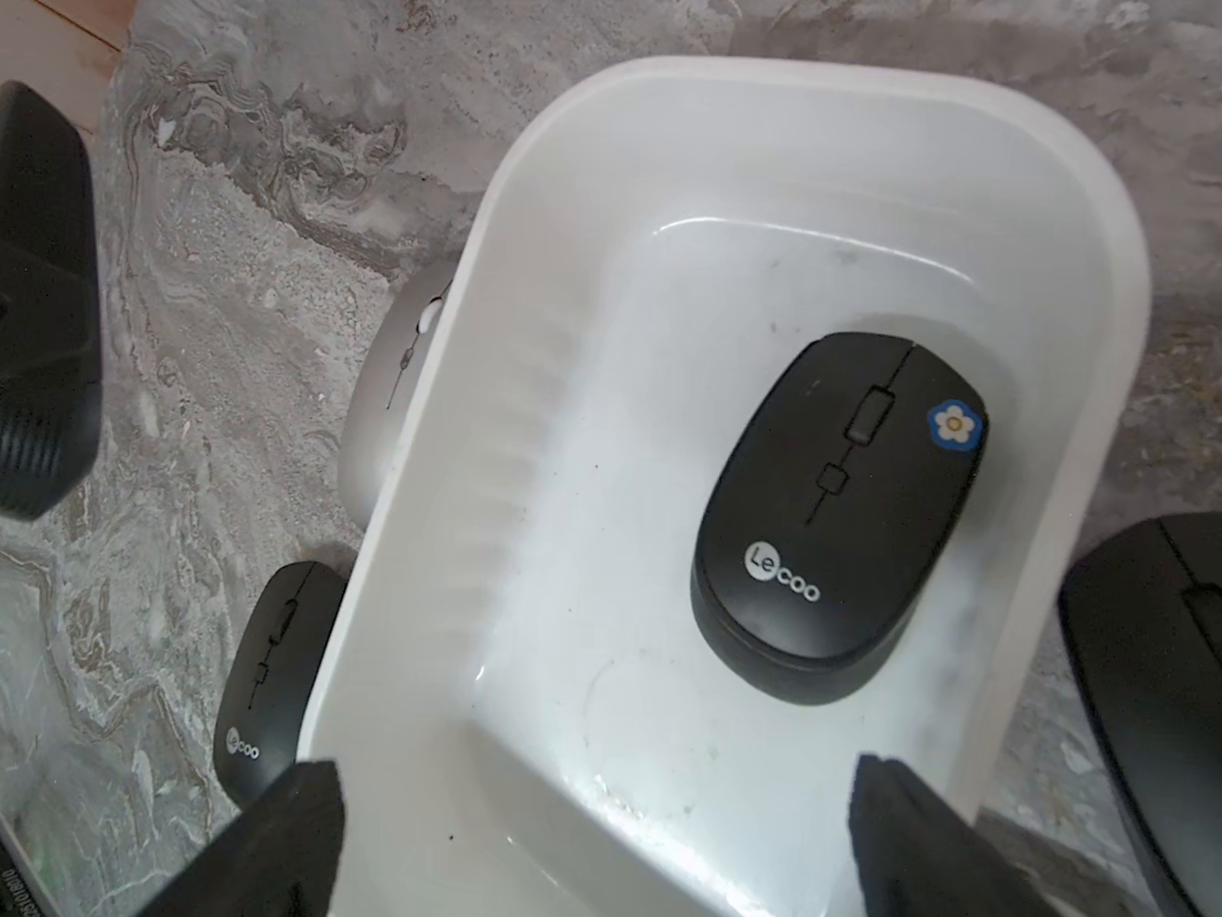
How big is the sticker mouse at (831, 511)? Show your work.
Actual size: about 9.7 cm
Edges: (746, 681), (916, 344)
Apparent size = sqrt((916 - 746)^2 + (681 - 344)^2) = 377 px
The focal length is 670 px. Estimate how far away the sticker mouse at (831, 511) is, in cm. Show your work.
Distance = focal length * actual size / apparent size = 670 * 9.7 / 377 = 17.2 cm
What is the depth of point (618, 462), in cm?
23.7
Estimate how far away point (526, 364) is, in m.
0.23
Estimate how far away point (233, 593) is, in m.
0.33
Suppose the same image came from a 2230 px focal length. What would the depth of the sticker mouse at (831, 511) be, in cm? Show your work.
Distance = focal length * actual size / apparent size = 2230 * 9.7 / 377 = 57.4 cm
